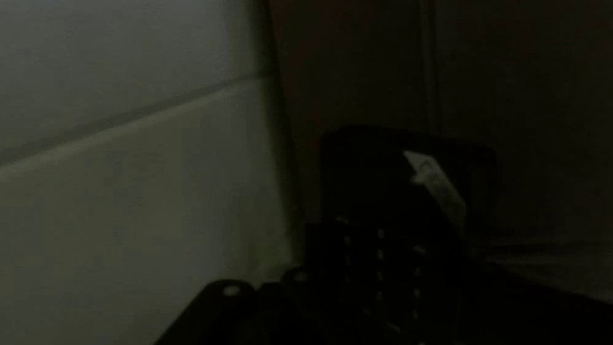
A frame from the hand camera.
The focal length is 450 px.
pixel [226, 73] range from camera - 0.186 m
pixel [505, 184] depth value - 0.153 m
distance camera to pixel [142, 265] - 0.148 m
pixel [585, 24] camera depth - 0.130 m
